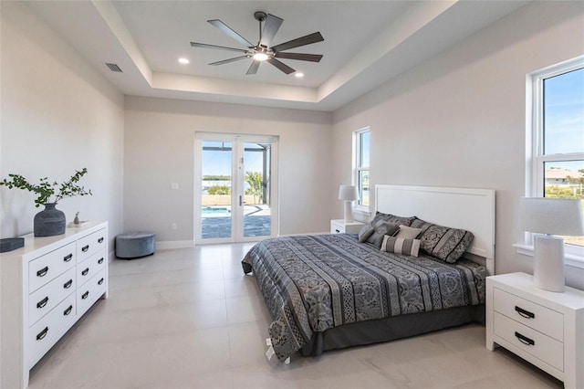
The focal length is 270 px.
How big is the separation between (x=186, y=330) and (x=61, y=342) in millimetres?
941

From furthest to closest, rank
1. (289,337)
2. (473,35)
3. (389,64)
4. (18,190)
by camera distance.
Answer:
(389,64) → (473,35) → (18,190) → (289,337)

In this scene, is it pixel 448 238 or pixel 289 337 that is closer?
pixel 289 337

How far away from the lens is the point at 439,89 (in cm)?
321

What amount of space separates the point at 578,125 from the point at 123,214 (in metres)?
6.04

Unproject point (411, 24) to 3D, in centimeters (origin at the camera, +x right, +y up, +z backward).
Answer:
(122, 175, -279)

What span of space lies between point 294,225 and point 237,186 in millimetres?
1458

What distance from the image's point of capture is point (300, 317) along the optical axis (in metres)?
1.94

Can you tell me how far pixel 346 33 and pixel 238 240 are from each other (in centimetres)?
420

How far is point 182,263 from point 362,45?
408cm

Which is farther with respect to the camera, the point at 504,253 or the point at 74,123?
the point at 74,123

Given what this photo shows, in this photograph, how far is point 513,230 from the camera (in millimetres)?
2457

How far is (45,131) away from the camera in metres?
2.64

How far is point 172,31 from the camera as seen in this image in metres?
3.26

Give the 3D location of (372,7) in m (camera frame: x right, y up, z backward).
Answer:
(0.83, 1.92, -2.79)

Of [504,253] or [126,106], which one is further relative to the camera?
[126,106]

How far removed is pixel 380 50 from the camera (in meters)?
3.29

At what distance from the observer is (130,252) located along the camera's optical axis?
4391 mm

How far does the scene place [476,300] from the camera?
2.40m

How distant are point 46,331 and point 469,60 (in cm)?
438

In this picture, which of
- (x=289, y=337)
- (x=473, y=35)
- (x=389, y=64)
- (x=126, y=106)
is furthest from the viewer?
(x=126, y=106)

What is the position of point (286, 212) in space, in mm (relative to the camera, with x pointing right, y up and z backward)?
(-108, -381, -5824)

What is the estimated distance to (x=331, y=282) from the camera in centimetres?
213
